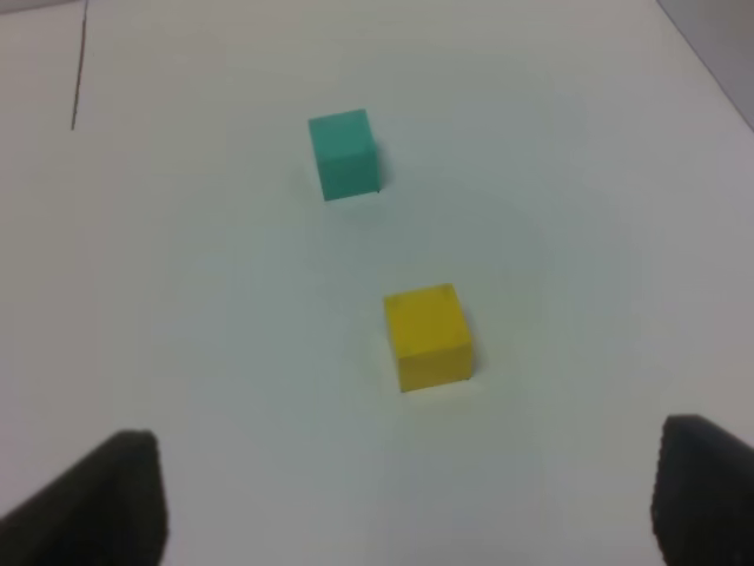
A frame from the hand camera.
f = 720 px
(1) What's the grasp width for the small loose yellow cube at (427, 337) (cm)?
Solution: 4.1 cm.
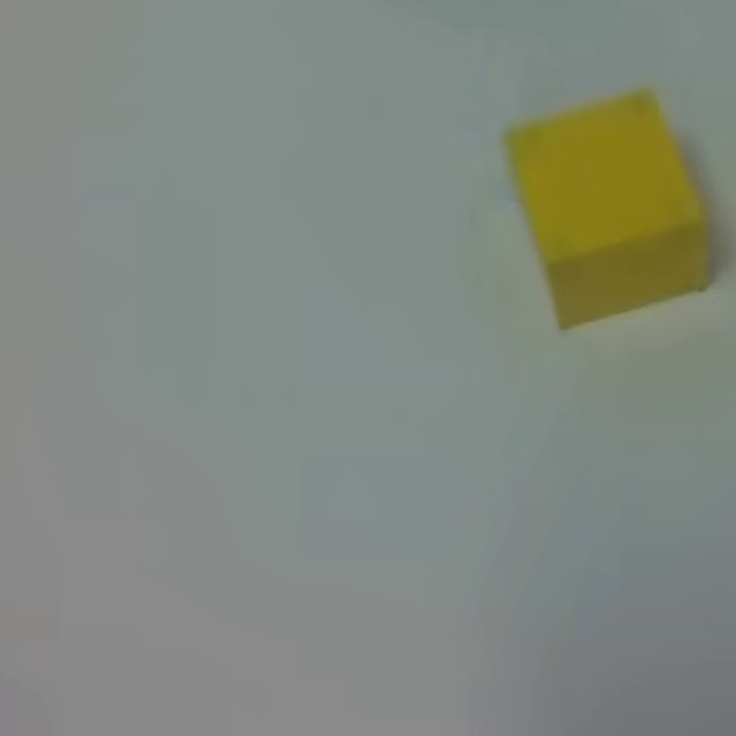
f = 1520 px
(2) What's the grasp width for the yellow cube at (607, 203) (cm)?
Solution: 4.1 cm.
